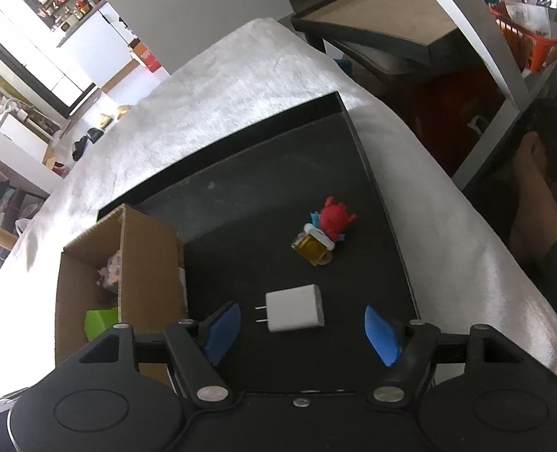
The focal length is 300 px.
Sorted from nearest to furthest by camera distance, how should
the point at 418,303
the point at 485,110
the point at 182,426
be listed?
the point at 182,426, the point at 418,303, the point at 485,110

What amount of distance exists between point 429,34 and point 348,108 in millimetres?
221

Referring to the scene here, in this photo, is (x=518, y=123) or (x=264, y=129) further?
(x=518, y=123)

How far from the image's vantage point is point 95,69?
198.7 cm

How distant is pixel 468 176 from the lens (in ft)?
1.643

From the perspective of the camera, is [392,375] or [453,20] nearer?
[392,375]

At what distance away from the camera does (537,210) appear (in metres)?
0.322

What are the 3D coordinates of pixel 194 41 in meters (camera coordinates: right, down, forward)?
(-0.439, -0.929, 1.270)

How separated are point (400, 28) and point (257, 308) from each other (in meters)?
0.475

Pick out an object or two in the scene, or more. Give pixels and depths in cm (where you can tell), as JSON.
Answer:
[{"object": "red basket", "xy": [534, 31]}, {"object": "cardboard box", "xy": [152, 260], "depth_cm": 26.5}, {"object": "black tray", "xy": [252, 195], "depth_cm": 32.4}]

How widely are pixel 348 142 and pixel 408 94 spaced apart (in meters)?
0.270

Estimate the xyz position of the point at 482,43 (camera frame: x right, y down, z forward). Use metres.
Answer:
(0.230, -0.217, 0.239)

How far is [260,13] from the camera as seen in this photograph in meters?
1.256

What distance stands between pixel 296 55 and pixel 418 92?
230mm

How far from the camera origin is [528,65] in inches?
10.22

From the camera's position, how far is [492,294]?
0.603ft

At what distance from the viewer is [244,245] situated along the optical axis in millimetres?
302

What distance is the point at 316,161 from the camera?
1.007 feet
